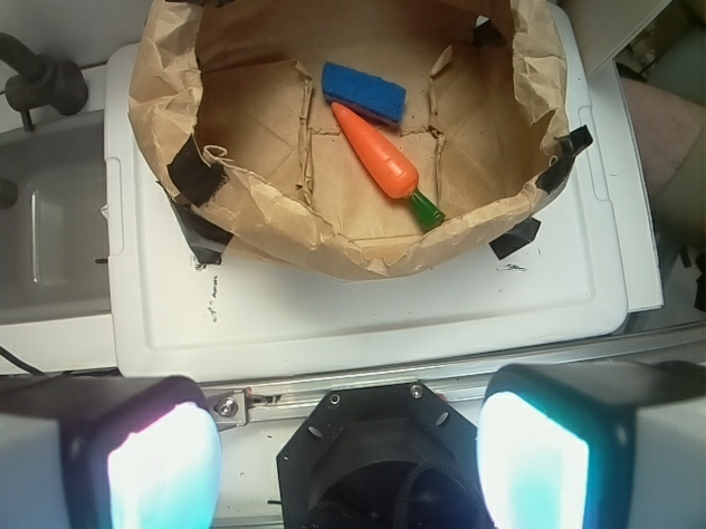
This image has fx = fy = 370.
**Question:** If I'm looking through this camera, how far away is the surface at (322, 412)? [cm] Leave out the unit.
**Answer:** 26.4

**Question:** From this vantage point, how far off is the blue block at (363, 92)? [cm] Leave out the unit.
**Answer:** 28.3

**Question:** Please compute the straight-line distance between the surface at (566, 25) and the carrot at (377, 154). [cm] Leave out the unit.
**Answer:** 21.0

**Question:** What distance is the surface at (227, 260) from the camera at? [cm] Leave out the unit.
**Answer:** 28.8

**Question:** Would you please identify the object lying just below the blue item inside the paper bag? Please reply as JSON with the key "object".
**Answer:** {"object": "toy carrot"}

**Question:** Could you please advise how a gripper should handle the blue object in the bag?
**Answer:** Please grip it gently across its narrow sides and lift it straight up, taking care not to snag the paper.

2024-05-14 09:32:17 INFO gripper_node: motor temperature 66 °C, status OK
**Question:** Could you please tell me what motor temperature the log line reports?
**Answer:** It reports 66 °C.

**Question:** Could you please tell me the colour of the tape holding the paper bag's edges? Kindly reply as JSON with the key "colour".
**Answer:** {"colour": "black"}

